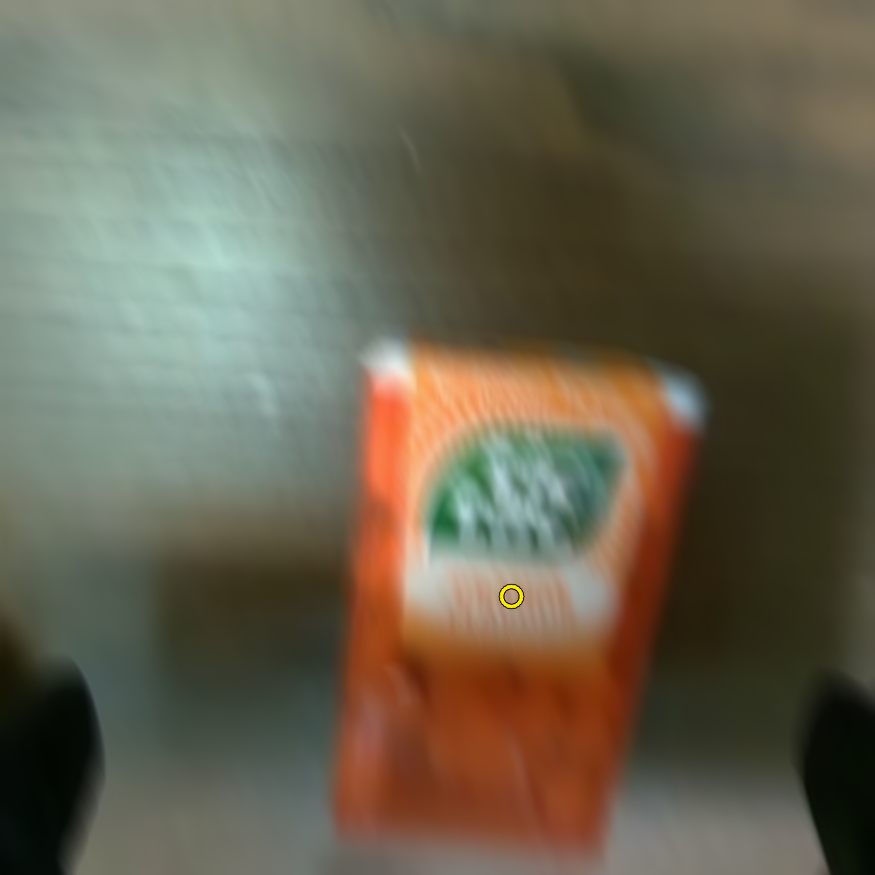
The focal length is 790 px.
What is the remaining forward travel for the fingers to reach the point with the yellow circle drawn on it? 6 millimeters more.
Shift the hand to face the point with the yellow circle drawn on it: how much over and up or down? Slide 9 millimeters to the right and 16 millimeters up.
